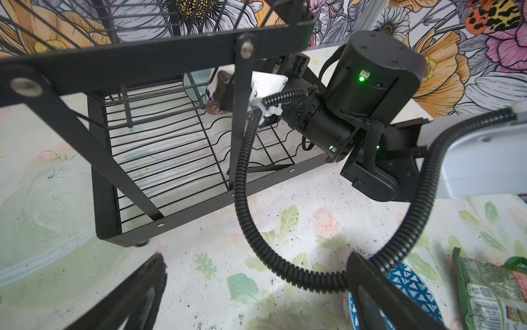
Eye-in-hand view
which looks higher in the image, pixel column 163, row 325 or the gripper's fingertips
the gripper's fingertips

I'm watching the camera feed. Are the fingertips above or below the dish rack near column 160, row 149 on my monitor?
below

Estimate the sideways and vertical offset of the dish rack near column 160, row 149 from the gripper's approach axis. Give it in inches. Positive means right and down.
(-6.7, 1.8)

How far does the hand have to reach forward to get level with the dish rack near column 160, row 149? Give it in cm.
24.3

